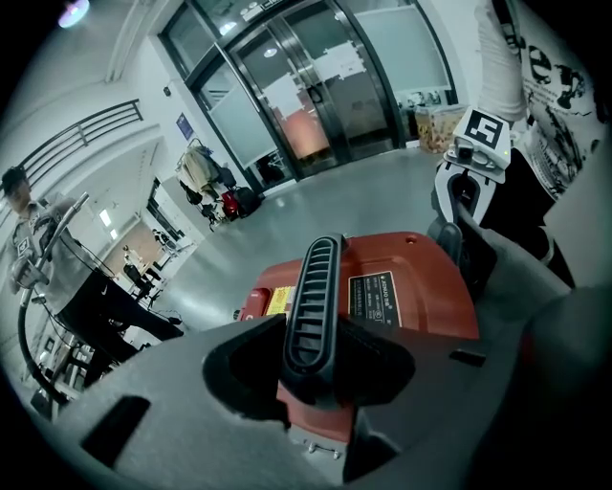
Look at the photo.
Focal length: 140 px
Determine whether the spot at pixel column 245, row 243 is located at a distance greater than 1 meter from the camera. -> Yep.
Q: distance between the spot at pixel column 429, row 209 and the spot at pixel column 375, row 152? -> I get 1.55 meters.
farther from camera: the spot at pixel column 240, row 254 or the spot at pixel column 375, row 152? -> Probably the spot at pixel column 375, row 152.
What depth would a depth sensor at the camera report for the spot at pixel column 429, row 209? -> Its depth is about 0.70 meters.
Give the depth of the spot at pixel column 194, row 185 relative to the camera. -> 1.96 meters or so.
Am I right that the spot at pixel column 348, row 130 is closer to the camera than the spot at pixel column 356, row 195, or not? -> Nope.
